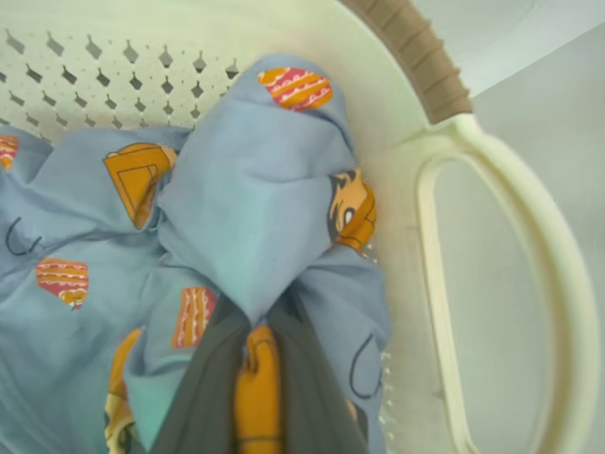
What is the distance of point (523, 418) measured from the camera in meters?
0.260

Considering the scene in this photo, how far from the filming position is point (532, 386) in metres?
0.265

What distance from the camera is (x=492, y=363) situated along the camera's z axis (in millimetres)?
259

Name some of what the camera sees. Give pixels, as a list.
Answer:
- light blue clothes (244, 208)
- cream basket (498, 190)

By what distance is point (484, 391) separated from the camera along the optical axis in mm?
253

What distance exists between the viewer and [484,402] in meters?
0.252
